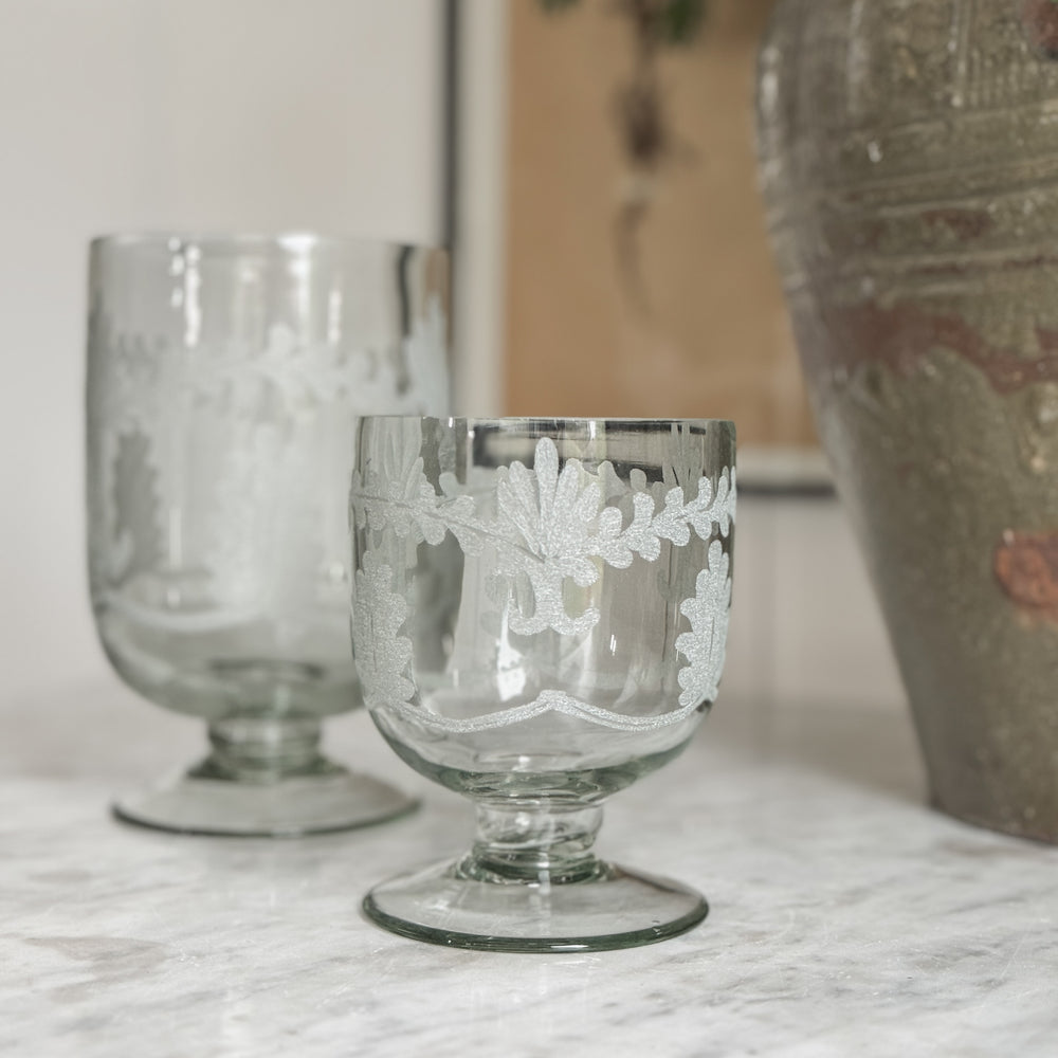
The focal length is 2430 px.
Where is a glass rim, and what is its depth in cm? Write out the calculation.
Position in the image: (542, 421)
Opposite edges: (361, 418), (732, 424)
Apparent size = sqrt((732 - 361)**2 + (424 - 418)**2) = 371 px
Actual size ~ 7.8 cm
Depth = focal length * actual size / apparent size = 2430 * 7.8 / 371 = 51.1 cm
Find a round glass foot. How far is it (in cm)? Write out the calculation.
Position in the image: (535, 911)
Opposite edges: (364, 908), (707, 911)
Apparent size = sqrt((707 - 364)**2 + (911 - 908)**2) = 343 px
Actual size ~ 7.6 cm
Depth = focal length * actual size / apparent size = 2430 * 7.6 / 343 = 53.8 cm
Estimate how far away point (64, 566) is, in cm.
92.9
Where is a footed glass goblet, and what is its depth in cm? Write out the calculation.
Position in the image: (243, 497)
Opposite edges: (231, 832), (256, 239)
Apparent size = sqrt((256 - 231)**2 + (832 - 239)**2) = 594 px
Actual size ~ 15.7 cm
Depth = focal length * actual size / apparent size = 2430 * 15.7 / 594 = 64.2 cm
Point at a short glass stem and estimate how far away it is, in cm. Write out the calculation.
Position in the image: (533, 844)
Opposite edges: (463, 857), (594, 841)
Apparent size = sqrt((594 - 463)**2 + (857 - 841)**2) = 132 px
Actual size ~ 3.0 cm
Depth = focal length * actual size / apparent size = 2430 * 3.0 / 132 = 55.2 cm
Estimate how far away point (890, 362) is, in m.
0.61
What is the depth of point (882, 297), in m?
0.61
